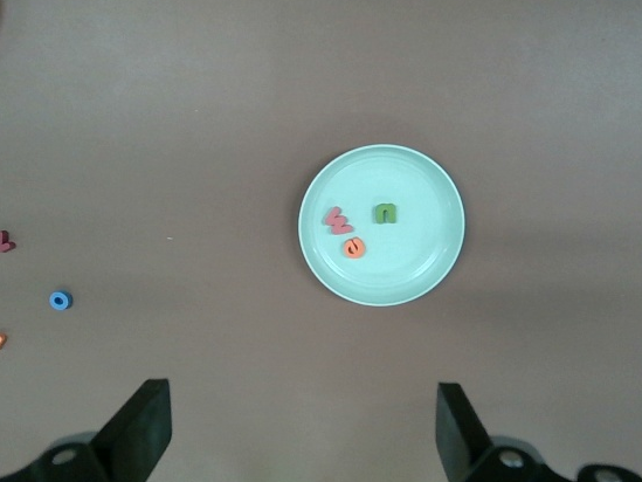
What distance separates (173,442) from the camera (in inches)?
25.96

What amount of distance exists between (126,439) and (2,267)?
0.61 meters

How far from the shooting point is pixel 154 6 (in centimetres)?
51.3

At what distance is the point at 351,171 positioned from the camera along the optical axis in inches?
21.27

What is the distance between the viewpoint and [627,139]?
521 millimetres

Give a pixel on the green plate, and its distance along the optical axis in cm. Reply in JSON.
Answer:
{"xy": [428, 267], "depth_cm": 56.1}

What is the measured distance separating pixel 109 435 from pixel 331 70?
47.7 centimetres

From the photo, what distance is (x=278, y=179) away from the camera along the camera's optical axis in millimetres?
557

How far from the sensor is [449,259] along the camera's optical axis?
0.55 meters

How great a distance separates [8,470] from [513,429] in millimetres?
731

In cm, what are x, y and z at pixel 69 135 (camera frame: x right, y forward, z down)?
(-30.7, 55.6, -13.0)

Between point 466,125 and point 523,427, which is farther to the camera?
point 523,427

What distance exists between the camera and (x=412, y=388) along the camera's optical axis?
0.62 m

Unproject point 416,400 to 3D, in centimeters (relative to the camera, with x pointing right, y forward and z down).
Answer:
(13.2, 62.3, 21.9)

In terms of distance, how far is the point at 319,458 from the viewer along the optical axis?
65.4 centimetres

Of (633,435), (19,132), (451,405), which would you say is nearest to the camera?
(451,405)

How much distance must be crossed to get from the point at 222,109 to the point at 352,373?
38.1 centimetres

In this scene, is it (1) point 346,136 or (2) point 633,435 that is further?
(2) point 633,435
